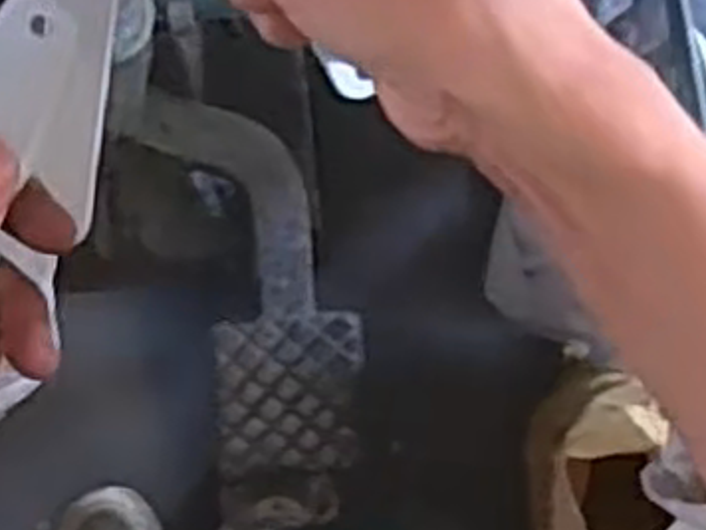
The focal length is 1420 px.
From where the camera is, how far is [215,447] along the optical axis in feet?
4.203

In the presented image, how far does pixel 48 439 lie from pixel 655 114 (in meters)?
1.125

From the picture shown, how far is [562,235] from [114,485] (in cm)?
108.2

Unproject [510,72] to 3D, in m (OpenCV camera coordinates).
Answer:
(0.033, -0.040, 0.298)

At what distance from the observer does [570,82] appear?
297 mm

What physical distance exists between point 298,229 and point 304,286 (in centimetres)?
5.2

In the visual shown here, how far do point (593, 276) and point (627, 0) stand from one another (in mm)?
1090

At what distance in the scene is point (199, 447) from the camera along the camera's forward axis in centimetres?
134.5

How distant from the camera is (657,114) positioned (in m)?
0.301

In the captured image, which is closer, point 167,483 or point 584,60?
point 584,60

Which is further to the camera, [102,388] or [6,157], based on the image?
[102,388]

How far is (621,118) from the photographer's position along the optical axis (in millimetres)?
299

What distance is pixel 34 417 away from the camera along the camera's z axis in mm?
1343

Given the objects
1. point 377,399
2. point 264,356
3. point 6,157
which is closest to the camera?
point 6,157

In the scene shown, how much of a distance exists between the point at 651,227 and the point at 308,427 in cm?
99.1

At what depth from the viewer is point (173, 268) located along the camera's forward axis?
1288 mm

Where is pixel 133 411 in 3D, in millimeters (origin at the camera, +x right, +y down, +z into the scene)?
(-209, 140, 1348)

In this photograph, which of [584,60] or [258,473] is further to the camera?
[258,473]

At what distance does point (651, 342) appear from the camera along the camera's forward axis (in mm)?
332

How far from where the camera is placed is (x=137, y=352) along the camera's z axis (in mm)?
1327

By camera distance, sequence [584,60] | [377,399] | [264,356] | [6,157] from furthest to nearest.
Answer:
[377,399], [264,356], [6,157], [584,60]

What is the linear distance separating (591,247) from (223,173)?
0.921 metres

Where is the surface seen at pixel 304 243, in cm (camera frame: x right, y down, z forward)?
(-4.3, -1.9, 126.7)
